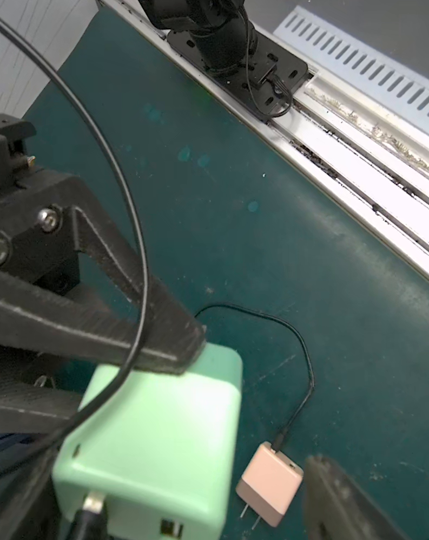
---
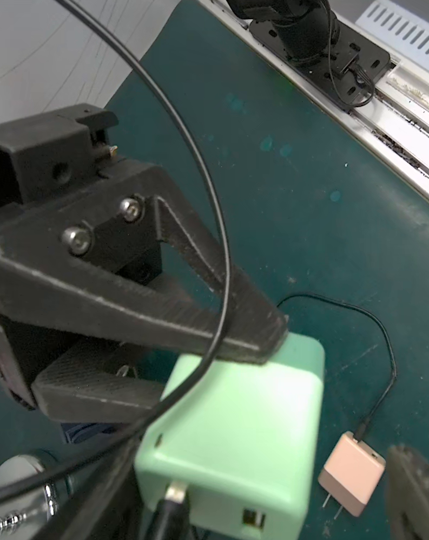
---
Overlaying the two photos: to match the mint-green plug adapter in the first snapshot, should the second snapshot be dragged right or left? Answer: left
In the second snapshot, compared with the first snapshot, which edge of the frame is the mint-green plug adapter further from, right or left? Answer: left
